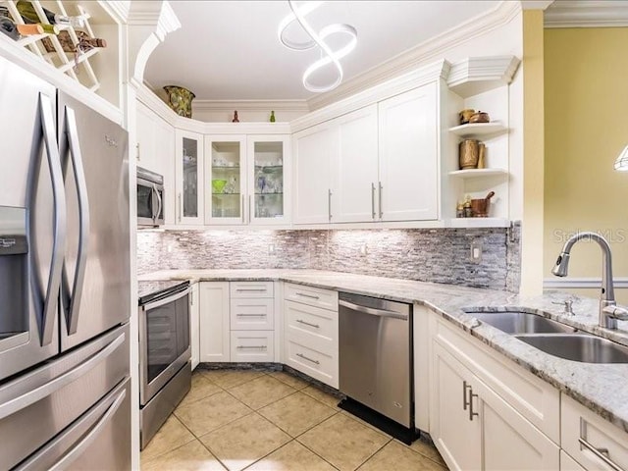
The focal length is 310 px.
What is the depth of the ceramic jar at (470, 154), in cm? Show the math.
Endpoints: (469, 138), (469, 168)
Physical span ≈ 21.4 cm
Span in pixels = 168 - 138 = 30 px
Depth = focal length * physical span / span in pixels = 310 * 21.4 / 30 = 221.1 cm
